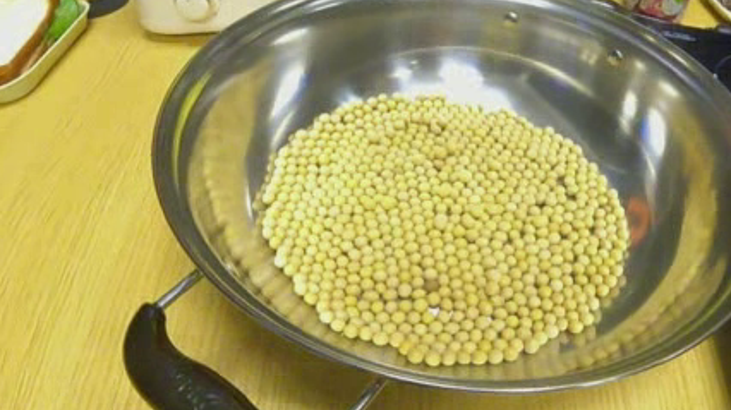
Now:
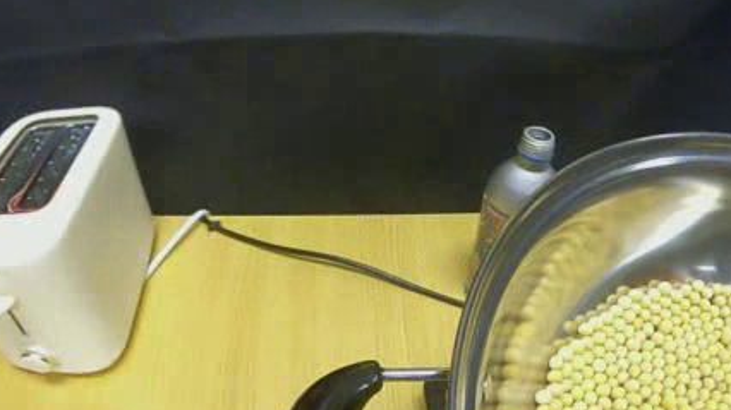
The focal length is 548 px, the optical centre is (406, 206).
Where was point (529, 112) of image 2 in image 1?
out of view
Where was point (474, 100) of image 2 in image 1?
out of view
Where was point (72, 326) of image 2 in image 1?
out of view
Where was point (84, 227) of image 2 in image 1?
out of view
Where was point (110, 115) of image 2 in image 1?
out of view
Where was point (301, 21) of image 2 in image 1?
out of view
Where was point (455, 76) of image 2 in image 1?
out of view
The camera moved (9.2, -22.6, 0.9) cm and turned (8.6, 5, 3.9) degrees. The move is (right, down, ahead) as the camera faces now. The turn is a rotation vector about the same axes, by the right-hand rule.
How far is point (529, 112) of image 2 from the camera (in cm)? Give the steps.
Same point in image 1: out of view, so can't triangulate
Depth by eye ≈ 62.3 cm
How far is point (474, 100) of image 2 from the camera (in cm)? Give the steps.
Same point in image 1: out of view, so can't triangulate
Depth by eye ≈ 60.7 cm
